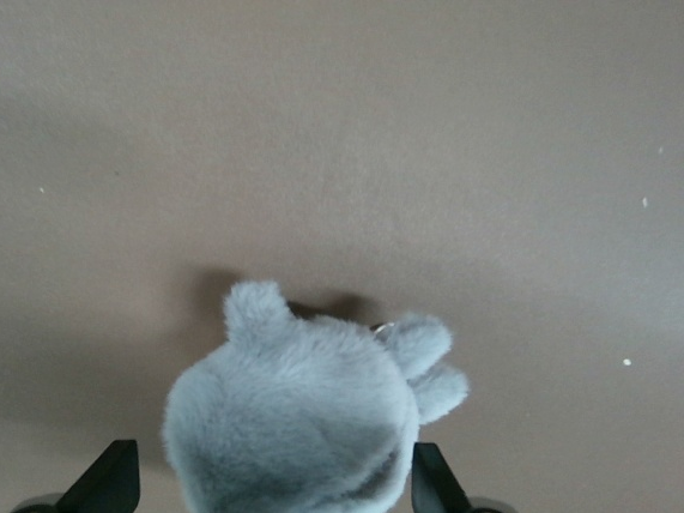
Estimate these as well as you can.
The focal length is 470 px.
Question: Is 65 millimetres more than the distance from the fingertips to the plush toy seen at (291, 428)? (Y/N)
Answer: Y

